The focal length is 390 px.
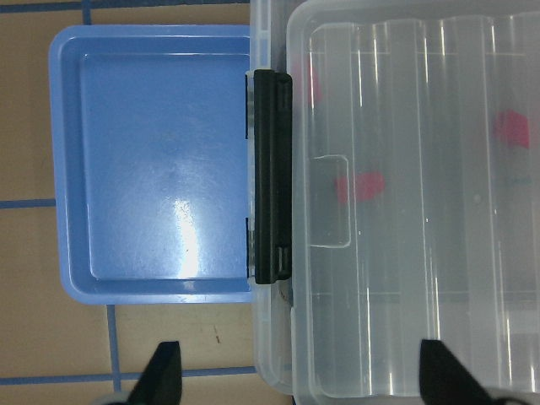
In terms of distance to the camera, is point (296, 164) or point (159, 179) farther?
point (159, 179)

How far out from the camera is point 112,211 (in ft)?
1.635

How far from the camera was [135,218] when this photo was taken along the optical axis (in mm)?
500

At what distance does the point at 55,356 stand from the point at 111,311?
10.0 cm

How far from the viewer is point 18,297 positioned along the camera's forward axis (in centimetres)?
50.9

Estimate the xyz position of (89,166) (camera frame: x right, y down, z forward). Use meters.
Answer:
(-0.232, -0.045, 0.493)

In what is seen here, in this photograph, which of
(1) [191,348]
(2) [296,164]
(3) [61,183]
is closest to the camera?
(2) [296,164]

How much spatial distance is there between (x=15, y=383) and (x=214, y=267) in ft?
1.026

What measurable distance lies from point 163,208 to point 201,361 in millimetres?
210

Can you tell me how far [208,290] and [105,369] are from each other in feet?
0.598

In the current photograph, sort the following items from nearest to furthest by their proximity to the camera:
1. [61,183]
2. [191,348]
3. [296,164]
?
[296,164], [61,183], [191,348]

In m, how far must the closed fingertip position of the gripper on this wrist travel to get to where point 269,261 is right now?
0.172

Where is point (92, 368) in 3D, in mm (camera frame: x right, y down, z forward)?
(-242, 222, 519)

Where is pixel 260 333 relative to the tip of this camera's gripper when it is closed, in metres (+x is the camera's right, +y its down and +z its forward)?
(-0.023, 0.056, 0.179)

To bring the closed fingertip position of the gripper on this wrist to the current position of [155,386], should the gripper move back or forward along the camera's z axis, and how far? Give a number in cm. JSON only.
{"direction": "back", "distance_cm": 4.5}

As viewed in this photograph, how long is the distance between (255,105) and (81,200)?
0.957 feet

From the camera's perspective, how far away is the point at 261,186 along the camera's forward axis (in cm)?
32.6

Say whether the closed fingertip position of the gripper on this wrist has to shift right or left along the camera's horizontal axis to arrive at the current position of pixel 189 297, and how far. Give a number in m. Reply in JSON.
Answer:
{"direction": "left", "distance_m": 0.117}

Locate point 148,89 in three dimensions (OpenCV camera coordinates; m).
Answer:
(-0.156, -0.140, 0.485)

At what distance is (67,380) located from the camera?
0.520 meters

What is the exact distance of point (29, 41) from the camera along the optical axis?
0.480 meters

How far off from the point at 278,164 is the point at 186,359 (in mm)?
331

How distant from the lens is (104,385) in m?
0.522

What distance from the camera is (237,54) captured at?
48.2cm

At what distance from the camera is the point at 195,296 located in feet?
1.601

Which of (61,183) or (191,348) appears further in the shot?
(191,348)
